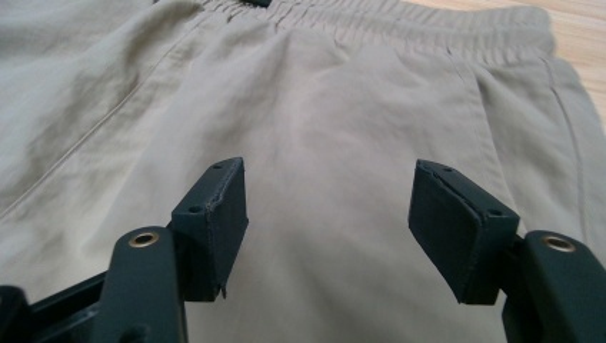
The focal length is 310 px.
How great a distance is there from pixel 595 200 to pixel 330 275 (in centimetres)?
11.2

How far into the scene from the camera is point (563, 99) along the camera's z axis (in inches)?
6.51

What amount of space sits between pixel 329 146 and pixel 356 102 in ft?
0.11

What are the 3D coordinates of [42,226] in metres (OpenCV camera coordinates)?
(-0.105, 0.022, 0.124)

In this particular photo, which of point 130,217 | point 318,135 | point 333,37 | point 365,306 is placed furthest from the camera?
point 333,37

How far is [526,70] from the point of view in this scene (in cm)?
18.0

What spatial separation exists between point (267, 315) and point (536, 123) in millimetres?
160

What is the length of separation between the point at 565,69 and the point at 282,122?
171mm

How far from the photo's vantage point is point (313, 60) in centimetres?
18.6

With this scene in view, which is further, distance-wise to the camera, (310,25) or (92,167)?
(310,25)

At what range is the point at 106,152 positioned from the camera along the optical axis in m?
0.15

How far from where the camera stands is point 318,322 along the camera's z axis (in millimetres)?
102

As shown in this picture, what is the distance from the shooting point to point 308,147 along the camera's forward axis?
0.499 feet

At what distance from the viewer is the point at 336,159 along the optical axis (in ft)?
0.48

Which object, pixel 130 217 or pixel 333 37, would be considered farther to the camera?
pixel 333 37

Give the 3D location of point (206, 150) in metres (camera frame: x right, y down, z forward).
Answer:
(-0.046, -0.010, 0.149)

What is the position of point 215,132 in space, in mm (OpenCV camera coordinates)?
(-44, -20, 155)

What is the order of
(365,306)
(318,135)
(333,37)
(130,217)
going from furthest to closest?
(333,37) → (318,135) → (130,217) → (365,306)

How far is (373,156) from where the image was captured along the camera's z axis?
5.82 inches

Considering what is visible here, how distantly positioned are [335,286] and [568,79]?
0.601 feet

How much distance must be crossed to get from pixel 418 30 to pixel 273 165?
0.447ft

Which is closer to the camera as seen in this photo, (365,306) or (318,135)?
(365,306)

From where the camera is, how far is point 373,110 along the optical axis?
16.6cm
